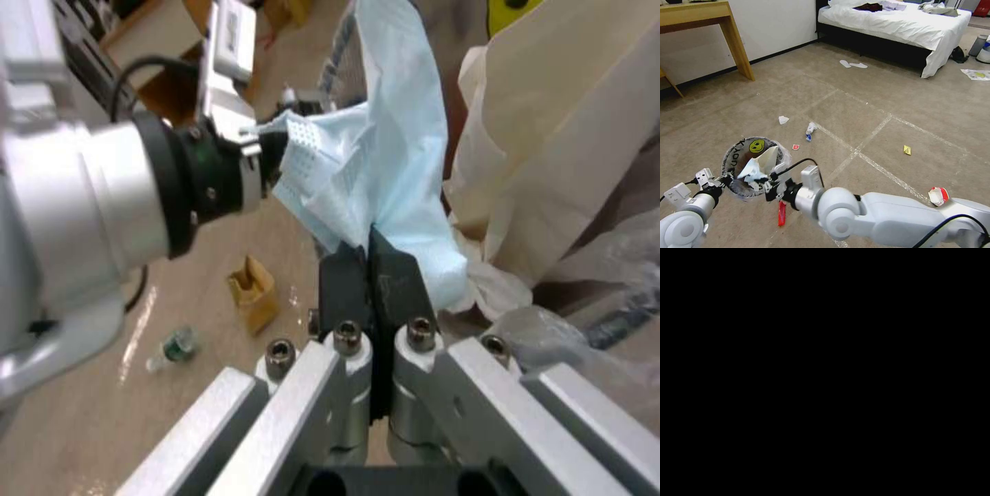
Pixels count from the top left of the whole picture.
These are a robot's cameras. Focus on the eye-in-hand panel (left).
How far is the surface at (244, 277) from me, looking through this camera?
=> Approximately 0.87 m.
How far is the surface at (189, 43) from me, looking through this camera?
=> Approximately 1.30 m.
How far is the surface at (198, 28) from me, looking through this camera?
=> Approximately 1.28 m.
